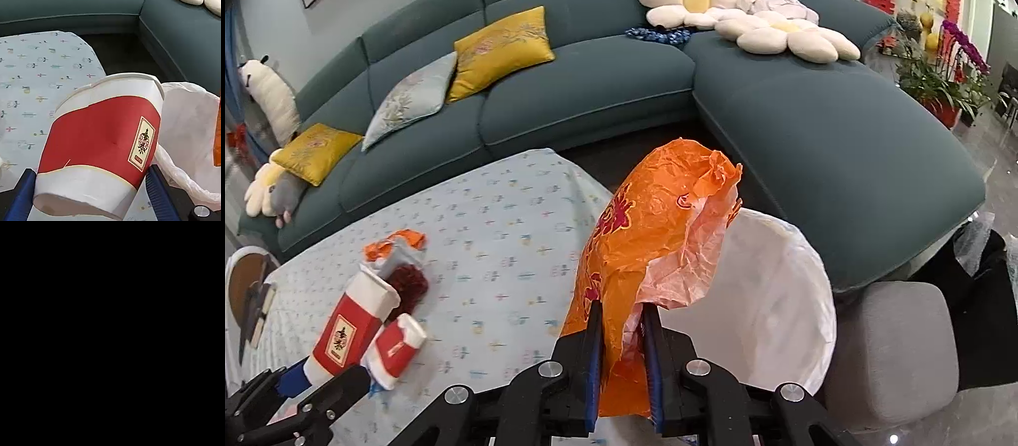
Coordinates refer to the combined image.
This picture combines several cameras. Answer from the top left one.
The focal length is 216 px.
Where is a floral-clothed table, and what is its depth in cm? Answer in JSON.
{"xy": [26, 69], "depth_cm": 42.0}
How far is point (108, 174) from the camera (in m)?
0.095
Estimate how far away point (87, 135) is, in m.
0.115
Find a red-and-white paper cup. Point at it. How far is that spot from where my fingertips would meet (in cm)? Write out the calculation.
Where the fingertips would meet: pixel (89, 170), depth ≈ 13.1 cm
Red-and-white paper cup: pixel (99, 142), depth ≈ 10.8 cm
Ahead = object depth − fingertip depth = 10.8 − 13.1 = -2.3 cm
Right of the fingertips ≈ 0.5 cm
Down from the fingertips ≈ -2.0 cm
Distance = √(ahead² + right² + down²) = √((-2.3)² + 0.5² + (-2.0)²) = 3.1 cm
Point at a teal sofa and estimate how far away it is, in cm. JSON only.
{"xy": [54, 2], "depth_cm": 79.8}
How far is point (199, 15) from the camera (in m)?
0.797
